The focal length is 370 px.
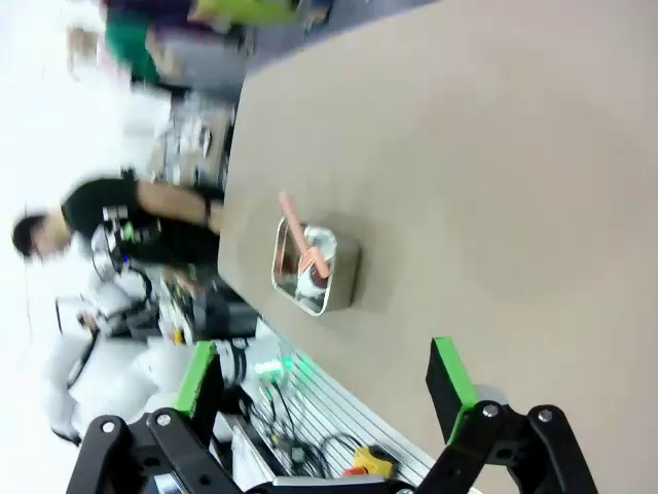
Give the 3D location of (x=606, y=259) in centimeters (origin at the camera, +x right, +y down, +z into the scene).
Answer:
(25.2, 0.6, 27.4)

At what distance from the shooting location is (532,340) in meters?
0.33

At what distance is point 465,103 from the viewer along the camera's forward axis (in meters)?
0.41

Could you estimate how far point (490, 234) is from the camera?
0.38m

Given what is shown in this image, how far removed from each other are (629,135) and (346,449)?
32.21 inches

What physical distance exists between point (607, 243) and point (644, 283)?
0.05 metres

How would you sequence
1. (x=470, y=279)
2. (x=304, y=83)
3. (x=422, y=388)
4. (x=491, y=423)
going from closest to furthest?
1. (x=491, y=423)
2. (x=470, y=279)
3. (x=422, y=388)
4. (x=304, y=83)

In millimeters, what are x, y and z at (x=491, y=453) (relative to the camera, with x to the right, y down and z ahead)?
(47, 58, 90)

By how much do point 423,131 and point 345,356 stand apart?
360 mm

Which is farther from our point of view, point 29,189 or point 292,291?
point 29,189

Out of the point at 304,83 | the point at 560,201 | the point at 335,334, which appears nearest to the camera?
the point at 560,201

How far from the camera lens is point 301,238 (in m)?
0.61

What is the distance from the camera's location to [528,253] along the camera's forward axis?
0.34 m

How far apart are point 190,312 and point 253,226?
1.36 metres

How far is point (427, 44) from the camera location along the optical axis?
45.9 centimetres

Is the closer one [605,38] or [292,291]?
[605,38]

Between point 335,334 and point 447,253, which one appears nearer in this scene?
point 447,253

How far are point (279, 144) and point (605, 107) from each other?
0.67 metres

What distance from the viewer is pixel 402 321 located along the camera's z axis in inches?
19.13

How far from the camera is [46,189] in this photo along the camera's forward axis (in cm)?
261.2

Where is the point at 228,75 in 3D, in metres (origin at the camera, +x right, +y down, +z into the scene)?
(-0.800, -1.404, 2.636)

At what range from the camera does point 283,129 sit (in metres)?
0.80

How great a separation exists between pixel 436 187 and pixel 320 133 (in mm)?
305
